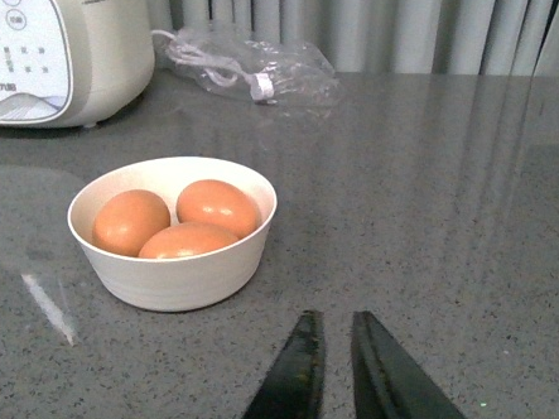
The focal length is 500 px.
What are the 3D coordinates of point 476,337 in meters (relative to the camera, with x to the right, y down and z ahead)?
(0.105, 0.069, 0.266)

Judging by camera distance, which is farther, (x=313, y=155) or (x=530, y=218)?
(x=313, y=155)

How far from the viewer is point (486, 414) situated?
0.736ft

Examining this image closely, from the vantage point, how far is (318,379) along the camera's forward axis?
0.279 feet

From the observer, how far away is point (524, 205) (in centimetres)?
39.1

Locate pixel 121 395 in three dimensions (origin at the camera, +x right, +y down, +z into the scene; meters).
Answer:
(-0.073, 0.086, 0.232)

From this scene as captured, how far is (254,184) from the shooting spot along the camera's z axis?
322 millimetres

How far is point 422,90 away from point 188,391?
53.1 cm

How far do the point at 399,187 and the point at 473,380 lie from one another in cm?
20.0

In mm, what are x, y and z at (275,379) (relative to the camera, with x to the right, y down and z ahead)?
(-1, 26, 78)

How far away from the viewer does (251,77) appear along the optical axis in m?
0.59

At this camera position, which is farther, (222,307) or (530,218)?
(530,218)

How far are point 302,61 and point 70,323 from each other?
41.9 cm

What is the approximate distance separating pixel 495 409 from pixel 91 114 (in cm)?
42.7

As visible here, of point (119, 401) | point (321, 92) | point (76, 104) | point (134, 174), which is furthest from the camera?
point (321, 92)

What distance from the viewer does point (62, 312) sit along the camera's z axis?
0.28m

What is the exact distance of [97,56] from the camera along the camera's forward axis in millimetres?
463

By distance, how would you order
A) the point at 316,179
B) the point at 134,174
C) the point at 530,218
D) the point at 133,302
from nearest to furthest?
the point at 133,302 → the point at 134,174 → the point at 530,218 → the point at 316,179

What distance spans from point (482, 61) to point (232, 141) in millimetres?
441

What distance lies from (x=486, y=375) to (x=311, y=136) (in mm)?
314

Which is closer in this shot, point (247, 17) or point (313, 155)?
point (313, 155)

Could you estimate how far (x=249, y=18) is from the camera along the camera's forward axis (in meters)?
0.69

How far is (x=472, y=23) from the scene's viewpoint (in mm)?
695
